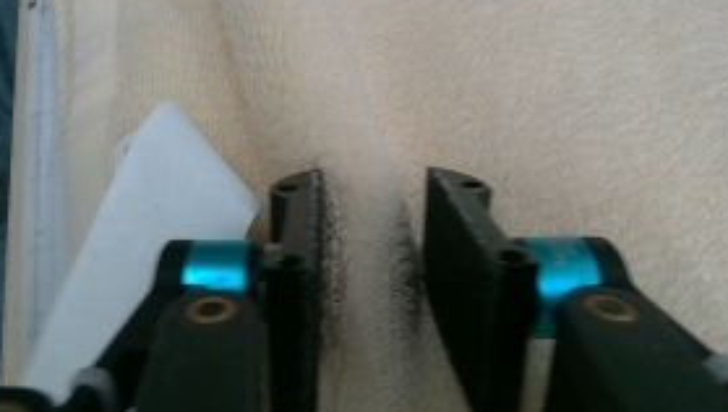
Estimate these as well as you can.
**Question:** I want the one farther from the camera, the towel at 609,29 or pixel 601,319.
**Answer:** the towel at 609,29

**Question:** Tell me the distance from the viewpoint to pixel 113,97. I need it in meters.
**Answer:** 0.142 m

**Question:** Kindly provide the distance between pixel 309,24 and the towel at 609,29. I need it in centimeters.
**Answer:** 8.4 cm

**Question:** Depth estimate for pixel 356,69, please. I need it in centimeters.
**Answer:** 15.2 cm

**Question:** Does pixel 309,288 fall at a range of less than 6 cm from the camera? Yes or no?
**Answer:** no

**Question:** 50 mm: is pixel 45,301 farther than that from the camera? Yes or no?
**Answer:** yes

